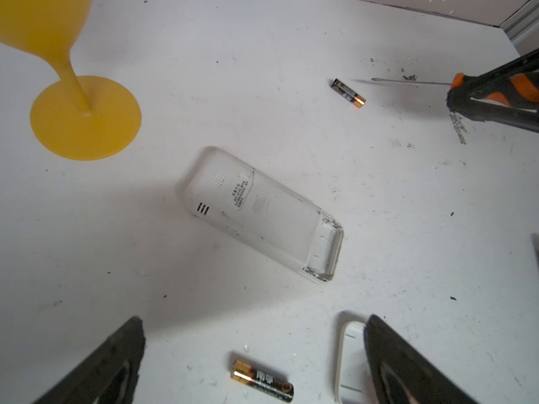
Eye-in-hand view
1. How wide is the remote control, for grasping purposes, in centimeters? No need to be exact.
~5 cm
2. How far back from the lens is the yellow goblet, in centimeters? No need to be exact.
~18 cm
3. Who's farther from the camera here, the remote control or the white table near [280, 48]?
the white table
4. What is the maximum extent of the remote control, in centimeters? No need to be exact.
~14 cm
